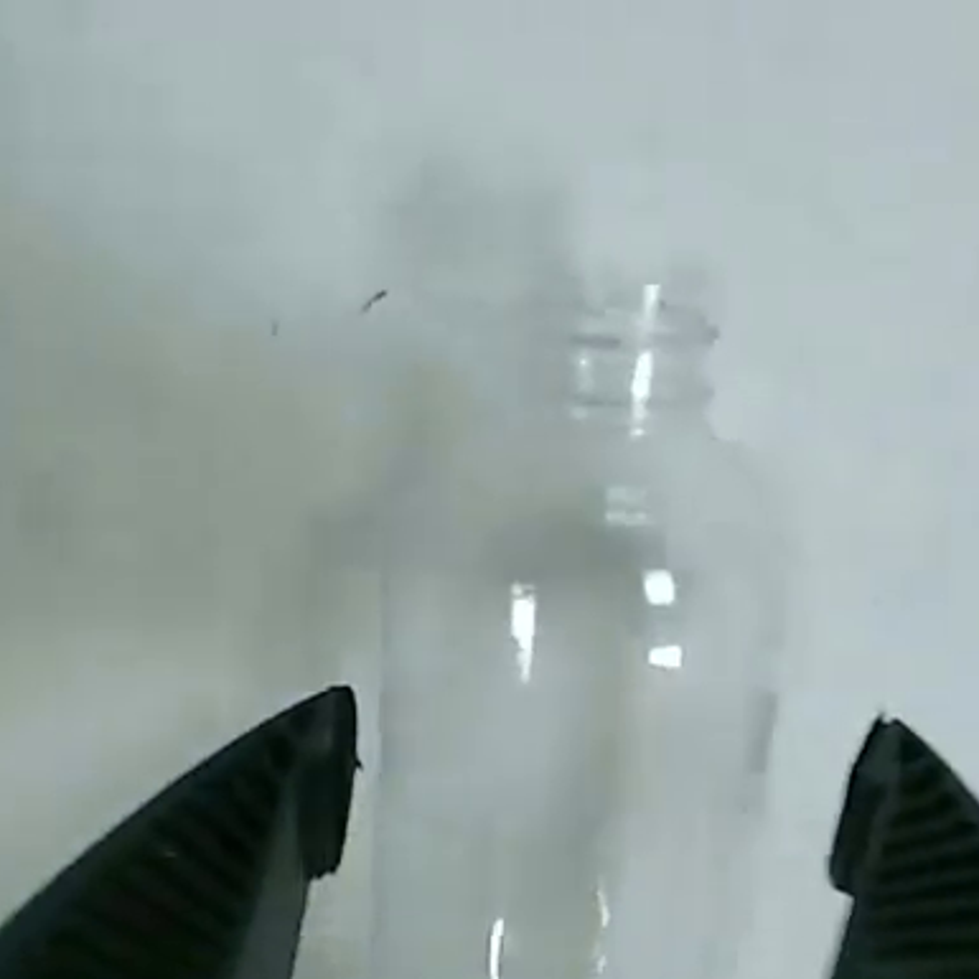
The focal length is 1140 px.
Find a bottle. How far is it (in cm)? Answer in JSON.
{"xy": [583, 603], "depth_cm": 14.6}
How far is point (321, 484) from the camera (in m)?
0.139
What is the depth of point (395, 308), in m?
0.134
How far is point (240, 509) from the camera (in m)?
0.138
